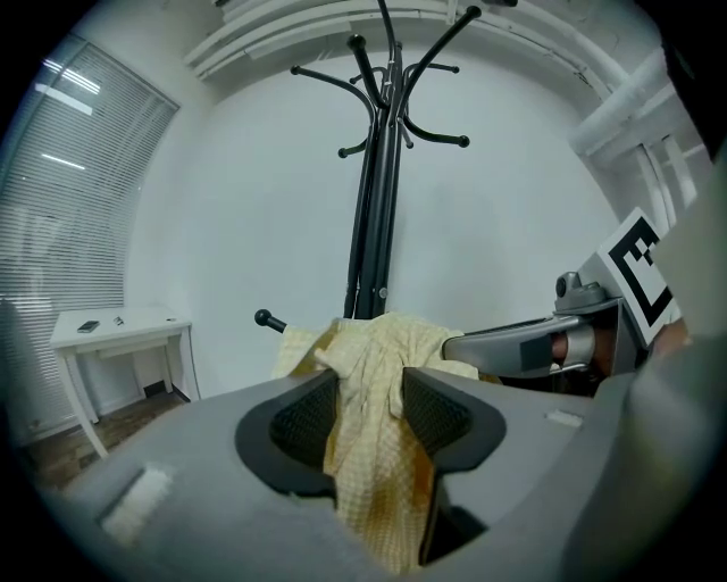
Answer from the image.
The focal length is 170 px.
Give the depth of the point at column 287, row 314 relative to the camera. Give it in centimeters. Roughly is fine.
65 centimeters.
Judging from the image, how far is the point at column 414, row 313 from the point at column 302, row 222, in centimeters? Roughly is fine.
They're about 55 centimeters apart.
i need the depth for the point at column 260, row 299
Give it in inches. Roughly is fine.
Looks like 26 inches.
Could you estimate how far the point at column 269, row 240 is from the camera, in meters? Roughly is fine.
About 0.66 meters from the camera.
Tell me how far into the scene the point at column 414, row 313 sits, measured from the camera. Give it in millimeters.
It's about 580 millimeters away.
